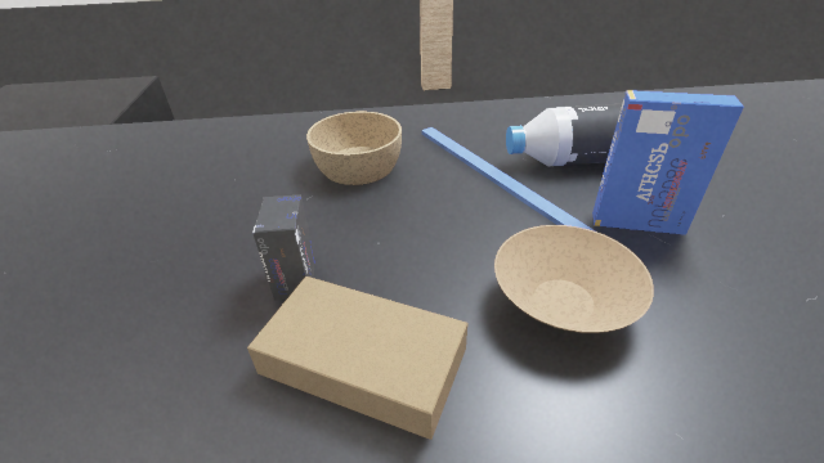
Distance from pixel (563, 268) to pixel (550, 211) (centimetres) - 8.2 cm
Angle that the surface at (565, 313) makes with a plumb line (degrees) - 90°
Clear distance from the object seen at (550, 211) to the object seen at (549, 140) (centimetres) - 2.1 cm
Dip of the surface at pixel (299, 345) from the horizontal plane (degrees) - 0°
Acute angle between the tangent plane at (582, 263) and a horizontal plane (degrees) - 42°
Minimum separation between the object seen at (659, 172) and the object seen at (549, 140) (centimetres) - 6.9 cm
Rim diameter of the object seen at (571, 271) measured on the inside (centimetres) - 10.9 cm
